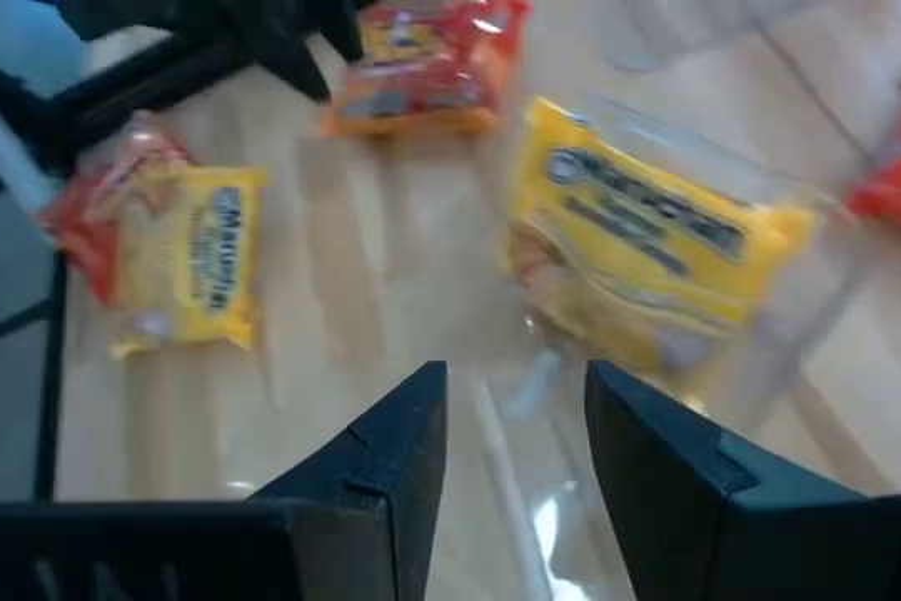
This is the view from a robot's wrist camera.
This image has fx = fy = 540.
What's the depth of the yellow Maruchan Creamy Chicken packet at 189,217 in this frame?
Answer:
roughly 38.3 cm
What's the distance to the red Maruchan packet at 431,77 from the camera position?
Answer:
roughly 37.6 cm
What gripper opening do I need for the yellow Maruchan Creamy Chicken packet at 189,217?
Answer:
roughly 9.7 cm
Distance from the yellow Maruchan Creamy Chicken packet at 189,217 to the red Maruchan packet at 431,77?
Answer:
roughly 19.8 cm
